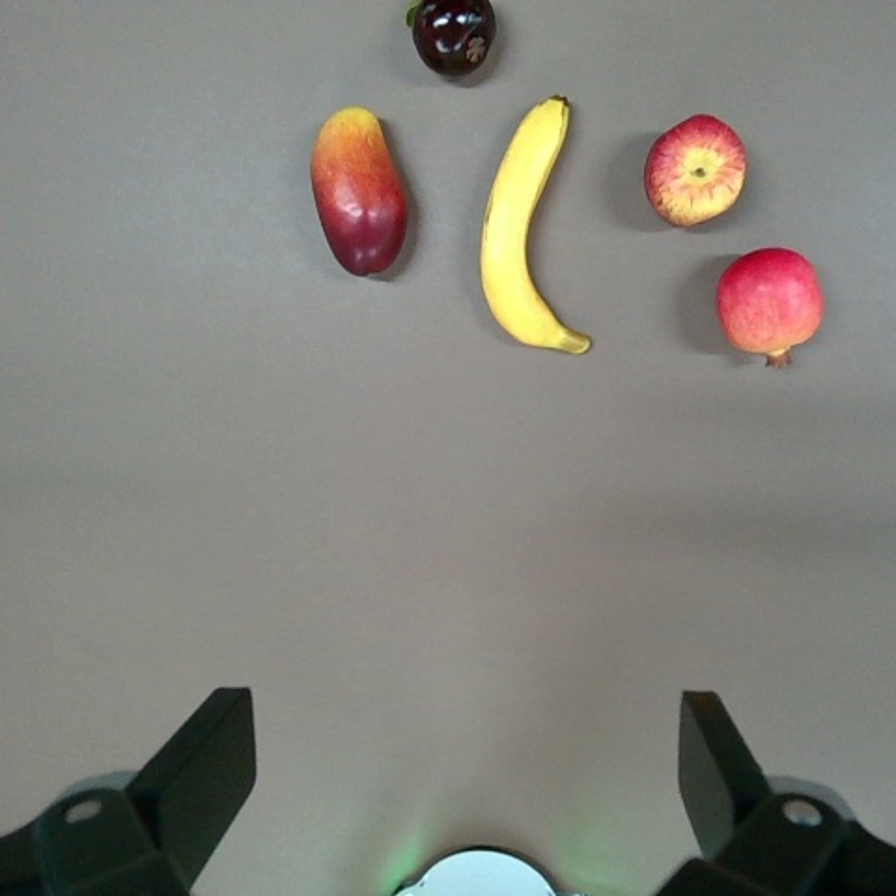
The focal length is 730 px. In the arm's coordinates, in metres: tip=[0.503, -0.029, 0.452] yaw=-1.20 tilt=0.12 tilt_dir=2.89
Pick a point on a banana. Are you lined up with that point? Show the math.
Banana: pixel (521, 224)
Spot straight below the gripper: (536, 431)
Error right in the image ≈ -0.008 m
Error up in the image ≈ 0.163 m
Image right, in the arm's axes = (cos(yaw), sin(yaw)) = (cos(-1.20), sin(-1.20)) = (0.362, -0.932)
Image up, in the arm's axes = (-sin(yaw), cos(yaw)) = (0.932, 0.362)
Move = error right * image right + error up * image up = -0.008 * (0.362, -0.932) + 0.163 * (0.932, 0.362) = (0.149, 0.066) m
New position = tip + move = (0.503, -0.029) + (0.149, 0.066) = (0.652, 0.037) m
Distance to move = sqrt(0.149^2 + 0.066^2) = 0.163 m
Lined up (within 0.02 m)? 0.163 >= 0.02, so no
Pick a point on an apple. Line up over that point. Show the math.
Apple: pixel (695, 168)
Spot straight below the gripper: (536, 431)
Error right in the image ≈ 0.116 m
Error up in the image ≈ 0.193 m
Image right, in the arm's axes = (cos(yaw), sin(yaw)) = (cos(-1.20), sin(-1.20)) = (0.362, -0.932)
Image up, in the arm's axes = (-sin(yaw), cos(yaw)) = (0.932, 0.362)
Move = error right * image right + error up * image up = 0.116 * (0.362, -0.932) + 0.193 * (0.932, 0.362) = (0.222, -0.038) m
New position = tip + move = (0.503, -0.029) + (0.222, -0.038) = (0.725, -0.067) m
Distance to move = sqrt(0.222^2 + (-0.038)^2) = 0.225 m
Lined up to begin with (within 0.02 m)? 0.225 >= 0.02, so no
